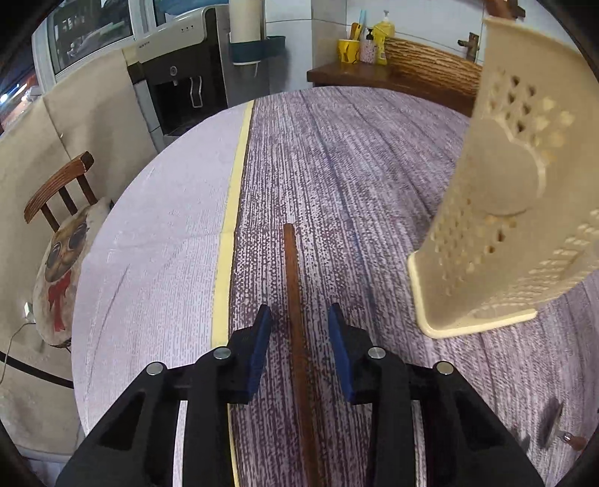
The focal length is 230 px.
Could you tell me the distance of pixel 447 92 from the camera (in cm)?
43.3

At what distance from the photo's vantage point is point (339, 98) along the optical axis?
0.328 meters

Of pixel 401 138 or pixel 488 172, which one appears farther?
pixel 401 138

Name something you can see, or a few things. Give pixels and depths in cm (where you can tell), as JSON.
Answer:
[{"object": "brown chopstick", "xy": [296, 300], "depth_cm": 13.2}, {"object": "cat cushion", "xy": [66, 254]}, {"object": "cream utensil holder", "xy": [517, 210]}]

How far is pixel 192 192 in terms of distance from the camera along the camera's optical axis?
0.192 metres

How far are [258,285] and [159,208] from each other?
0.129m

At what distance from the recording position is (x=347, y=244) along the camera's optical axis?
0.154 metres

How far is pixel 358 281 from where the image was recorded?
13.8cm

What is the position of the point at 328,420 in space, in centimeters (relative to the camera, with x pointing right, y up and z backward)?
(1.5, -8.6, -9.3)

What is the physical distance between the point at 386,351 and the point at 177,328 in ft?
0.385

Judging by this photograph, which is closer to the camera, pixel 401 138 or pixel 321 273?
pixel 321 273

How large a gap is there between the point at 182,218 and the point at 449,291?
19.5 centimetres

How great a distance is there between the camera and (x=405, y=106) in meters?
0.324

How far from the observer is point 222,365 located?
0.230 ft

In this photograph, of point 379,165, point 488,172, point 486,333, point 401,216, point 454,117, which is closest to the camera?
point 488,172

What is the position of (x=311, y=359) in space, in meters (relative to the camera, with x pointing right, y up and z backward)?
(0.006, -0.057, -0.112)

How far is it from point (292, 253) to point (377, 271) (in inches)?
2.24

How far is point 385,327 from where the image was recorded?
0.121 m
